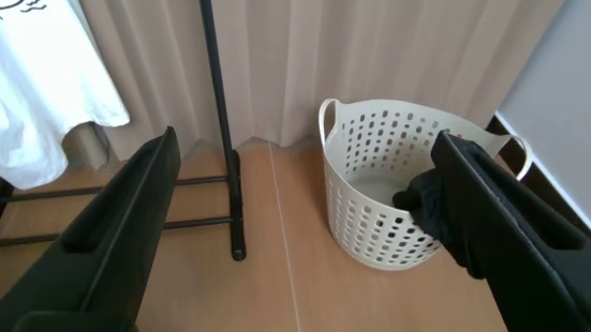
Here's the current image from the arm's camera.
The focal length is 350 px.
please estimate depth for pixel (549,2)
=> Maybe 101.4 cm.
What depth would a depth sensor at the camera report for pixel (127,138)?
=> 112.1 cm.
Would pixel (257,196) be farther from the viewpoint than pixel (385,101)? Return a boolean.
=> true
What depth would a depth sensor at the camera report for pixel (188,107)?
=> Its depth is about 111.6 cm.
